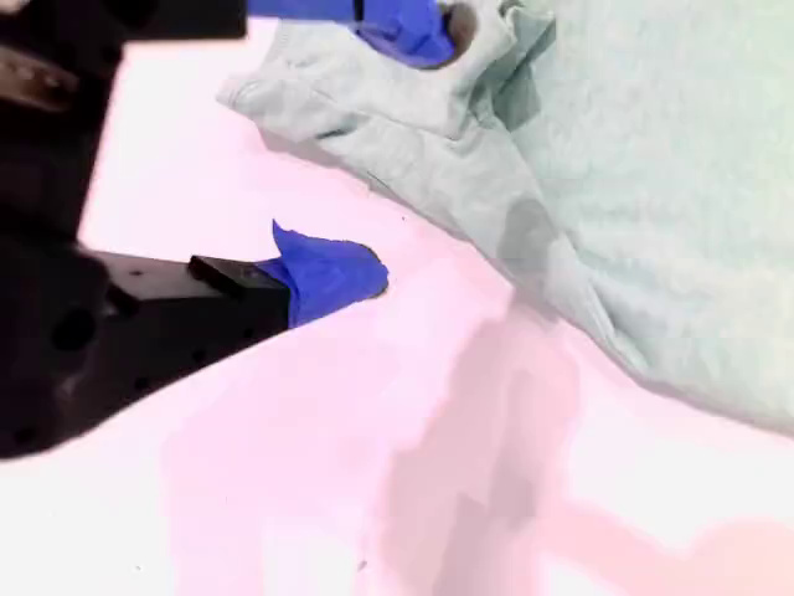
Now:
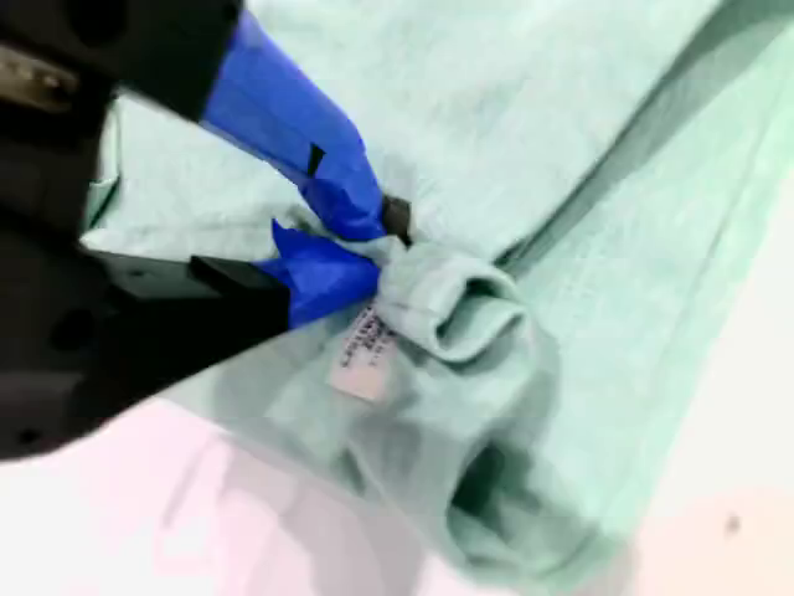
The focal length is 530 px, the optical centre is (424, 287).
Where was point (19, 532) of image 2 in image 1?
[497, 466]
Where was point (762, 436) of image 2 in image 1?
out of view
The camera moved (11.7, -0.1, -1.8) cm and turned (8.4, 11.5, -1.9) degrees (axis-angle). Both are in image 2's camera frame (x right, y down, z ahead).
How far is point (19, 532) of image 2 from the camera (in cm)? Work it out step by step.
Match in image 1: (497, 466)
Lens distortion: too large to triangulate
Depth by eye ≈ 17.6 cm
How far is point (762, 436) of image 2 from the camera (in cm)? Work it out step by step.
Match in image 1: out of view, so can't triangulate
Depth by eye ≈ 9.9 cm
